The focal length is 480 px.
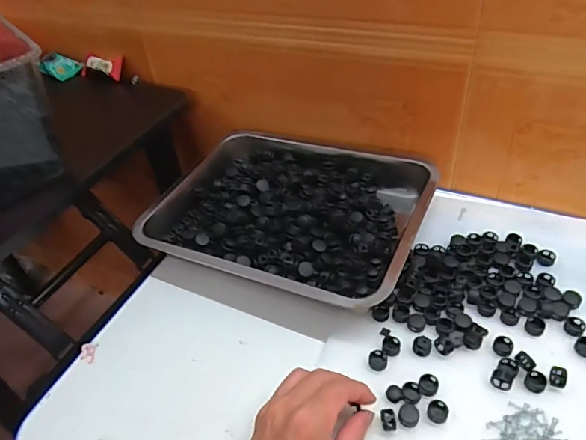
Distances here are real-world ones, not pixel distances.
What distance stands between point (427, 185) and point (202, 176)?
11.52 inches

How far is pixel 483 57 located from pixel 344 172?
0.699 feet

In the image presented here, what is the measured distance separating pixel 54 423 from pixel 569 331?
49.0cm

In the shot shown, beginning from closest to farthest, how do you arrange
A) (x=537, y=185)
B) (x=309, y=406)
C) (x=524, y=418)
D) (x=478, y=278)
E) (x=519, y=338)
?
(x=309, y=406) < (x=524, y=418) < (x=519, y=338) < (x=478, y=278) < (x=537, y=185)

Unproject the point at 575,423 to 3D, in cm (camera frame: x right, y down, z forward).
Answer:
(22.8, 16.4, 38.5)

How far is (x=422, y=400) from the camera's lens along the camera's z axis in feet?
1.343

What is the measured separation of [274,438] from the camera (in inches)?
13.39

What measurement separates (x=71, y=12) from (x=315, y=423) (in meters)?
0.688

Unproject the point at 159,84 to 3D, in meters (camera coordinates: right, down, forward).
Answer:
(-0.203, -0.205, 0.726)

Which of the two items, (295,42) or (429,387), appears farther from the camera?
(295,42)

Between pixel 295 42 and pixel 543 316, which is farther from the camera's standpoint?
pixel 295 42

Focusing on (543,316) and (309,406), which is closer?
(309,406)

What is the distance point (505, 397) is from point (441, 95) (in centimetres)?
32.4

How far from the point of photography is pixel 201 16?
648mm

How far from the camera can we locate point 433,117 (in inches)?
22.37

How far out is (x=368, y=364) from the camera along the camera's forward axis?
1.454 ft

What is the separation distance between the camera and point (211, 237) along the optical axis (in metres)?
0.572

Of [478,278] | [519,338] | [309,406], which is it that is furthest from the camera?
[478,278]

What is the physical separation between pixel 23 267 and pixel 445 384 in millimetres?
1396

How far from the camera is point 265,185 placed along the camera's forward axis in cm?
59.7

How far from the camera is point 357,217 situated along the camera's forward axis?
1.803ft

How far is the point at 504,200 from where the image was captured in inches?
23.72

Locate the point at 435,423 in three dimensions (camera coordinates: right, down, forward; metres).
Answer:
(0.119, 0.169, 0.398)
